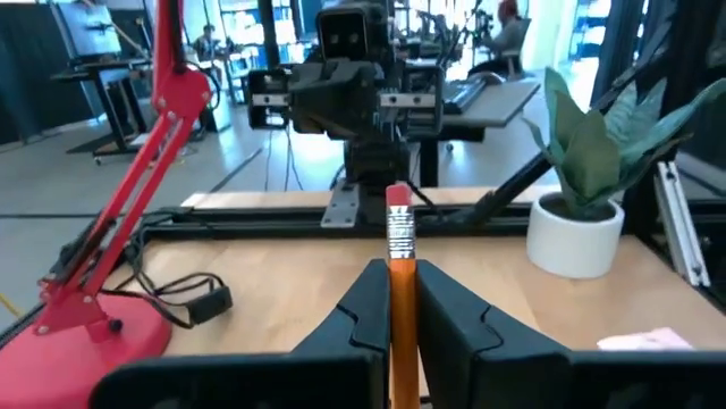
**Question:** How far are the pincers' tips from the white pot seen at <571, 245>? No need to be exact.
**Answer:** 15 in.

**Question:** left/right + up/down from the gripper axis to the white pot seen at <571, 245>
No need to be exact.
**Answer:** 9 in right, 5 in down.

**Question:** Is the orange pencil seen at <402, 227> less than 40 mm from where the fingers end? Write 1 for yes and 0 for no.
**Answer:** 1

